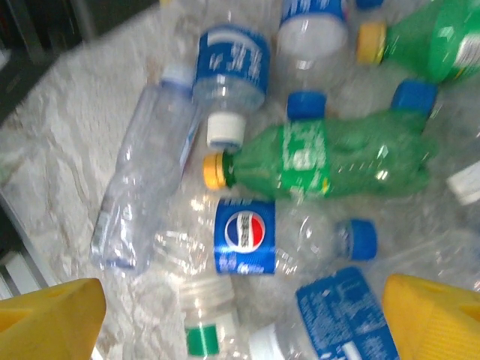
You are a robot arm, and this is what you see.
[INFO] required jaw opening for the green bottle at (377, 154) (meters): 0.053
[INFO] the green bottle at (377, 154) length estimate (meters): 0.158
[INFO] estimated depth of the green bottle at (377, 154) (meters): 0.190
